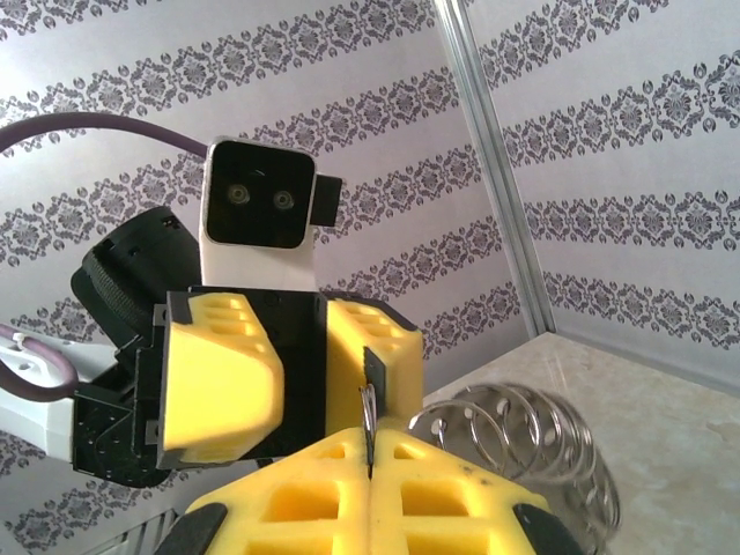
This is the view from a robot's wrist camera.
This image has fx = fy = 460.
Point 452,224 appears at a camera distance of 32.1 in.
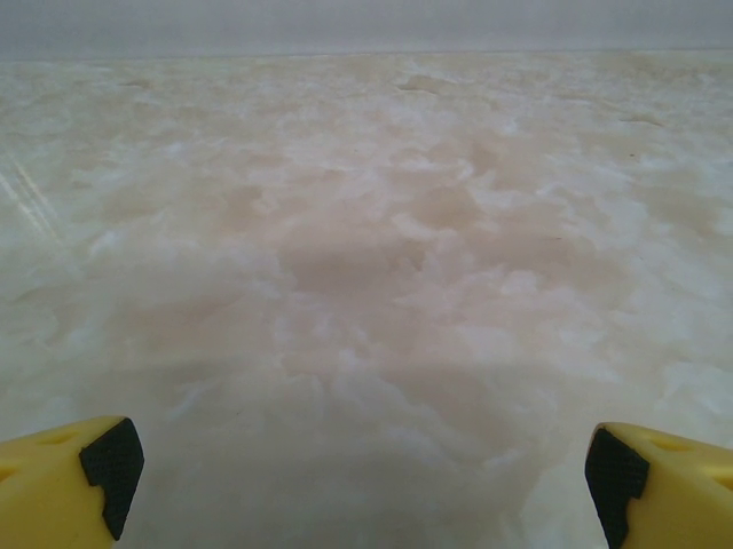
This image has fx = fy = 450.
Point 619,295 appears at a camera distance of 8.2 in.
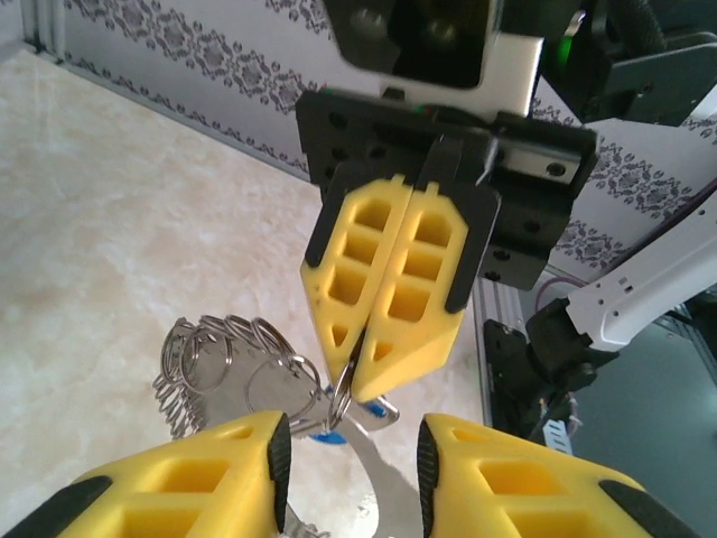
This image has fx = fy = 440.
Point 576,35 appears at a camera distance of 7.9 in.
